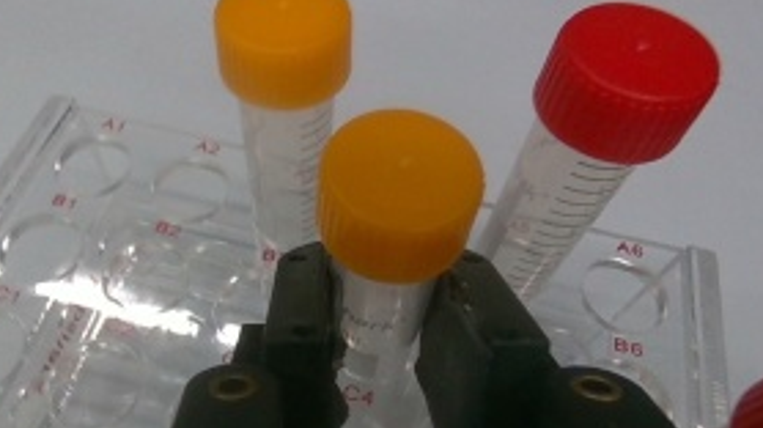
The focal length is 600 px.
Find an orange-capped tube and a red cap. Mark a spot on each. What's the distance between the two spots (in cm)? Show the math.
Orange-capped tube: at (399, 198), depth ≈ 5.9 cm
Red cap: at (627, 83), depth ≈ 7.3 cm
Gap across the image ≈ 3.4 cm
Depth gap = 7.3 - 5.9 = 1.4 cm
Straight-line distance = √(gap across the image² + depth gap²) = √(3.4² + 1.4²) = 3.7 cm
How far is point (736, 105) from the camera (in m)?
0.249
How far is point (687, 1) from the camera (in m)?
0.284
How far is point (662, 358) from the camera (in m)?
0.190
